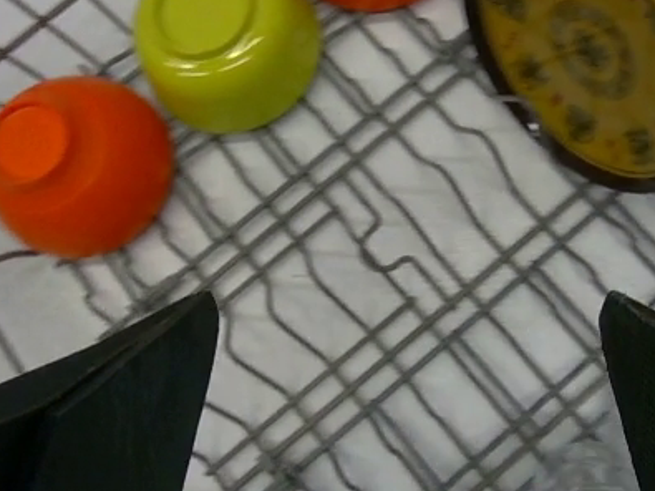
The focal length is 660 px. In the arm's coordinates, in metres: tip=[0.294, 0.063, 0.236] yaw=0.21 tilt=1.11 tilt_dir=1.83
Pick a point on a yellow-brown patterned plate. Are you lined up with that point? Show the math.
Yellow-brown patterned plate: pixel (574, 34)
Spot straight below the gripper: (445, 336)
Error right in the picture ≈ 0.068 m
Error up in the picture ≈ 0.141 m
Picture right, in the arm's axes = (cos(yaw), sin(yaw)) = (cos(0.21), sin(0.21)) = (0.978, 0.208)
Picture up, in the arm's axes = (-sin(yaw), cos(yaw)) = (-0.208, 0.978)
Move = error right · picture right + error up · picture up = 0.068 · (0.978, 0.208) + 0.141 · (-0.208, 0.978) = (0.037, 0.152) m
New position = tip + move = (0.294, 0.063) + (0.037, 0.152) = (0.331, 0.215) m
Length of the move = √(0.037² + 0.152²) = 0.156 m
Lined up (within 0.02 m)? 0.156 ≥ 0.02, so no
